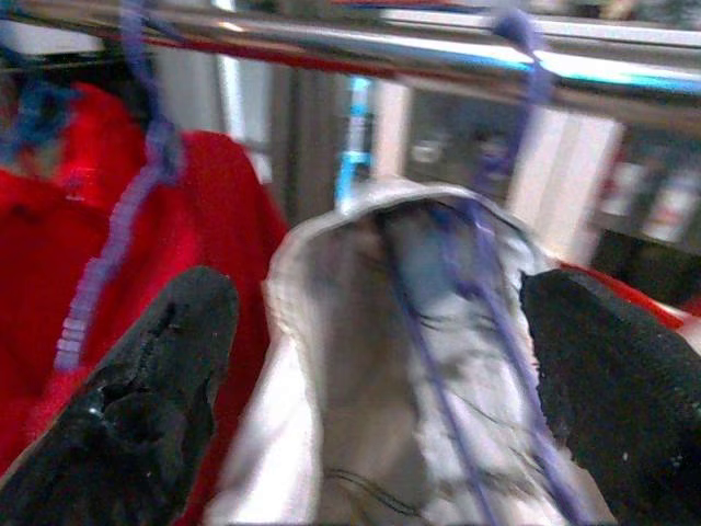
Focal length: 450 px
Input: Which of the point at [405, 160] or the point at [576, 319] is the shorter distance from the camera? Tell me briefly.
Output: The point at [576, 319] is closer.
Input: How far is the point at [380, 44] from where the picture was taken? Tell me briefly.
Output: Approximately 17.3 cm.
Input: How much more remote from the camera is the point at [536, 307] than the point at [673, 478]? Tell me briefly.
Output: Around 3.7 cm, I think.
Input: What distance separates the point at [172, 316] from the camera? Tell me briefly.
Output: The camera is 7.5 cm from the point at [172, 316].
